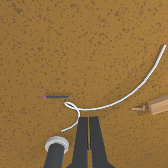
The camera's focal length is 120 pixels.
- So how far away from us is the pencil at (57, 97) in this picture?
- Roughly 38.3 centimetres.
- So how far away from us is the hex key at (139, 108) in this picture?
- Roughly 40.8 centimetres.
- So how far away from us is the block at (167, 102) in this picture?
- Roughly 37.6 centimetres.
